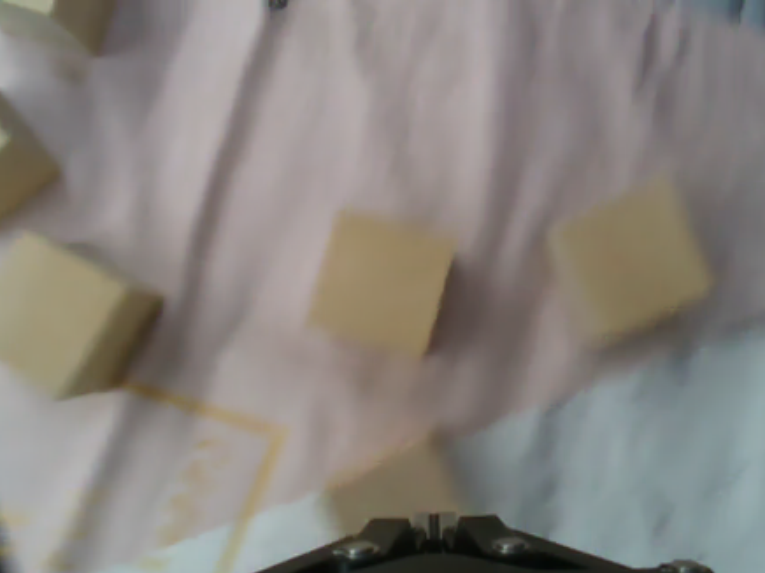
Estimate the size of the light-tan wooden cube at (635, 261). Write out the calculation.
Actual size ≈ 6.7 cm
Edges: (564, 292), (693, 236)
Size in the image = √((693 − 564)² + (292 − 236)²) = 141 px
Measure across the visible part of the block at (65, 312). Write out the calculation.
Actual size ≈ 6.0 cm
Edges: (28, 379), (94, 262)
Size in the image = √((94 − 28)² + (379 − 262)²) = 134 px
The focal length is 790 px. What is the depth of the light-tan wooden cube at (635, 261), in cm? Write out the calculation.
Distance from the camera = focal length × actual size / size in the image = 790 × 6.7 / 141 = 37.5 cm
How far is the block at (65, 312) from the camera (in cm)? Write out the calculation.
Distance from the camera = focal length × actual size / size in the image = 790 × 6.0 / 134 = 35.4 cm
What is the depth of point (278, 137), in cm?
43.3
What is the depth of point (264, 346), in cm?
42.6
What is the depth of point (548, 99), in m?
0.44
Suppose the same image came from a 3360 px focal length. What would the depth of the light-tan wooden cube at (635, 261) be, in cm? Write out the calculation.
Distance from the camera = focal length × actual size / size in the image = 3360 × 6.7 / 141 = 159.7 cm
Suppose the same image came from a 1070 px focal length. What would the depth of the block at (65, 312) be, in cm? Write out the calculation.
Distance from the camera = focal length × actual size / size in the image = 1070 × 6.0 / 134 = 47.9 cm
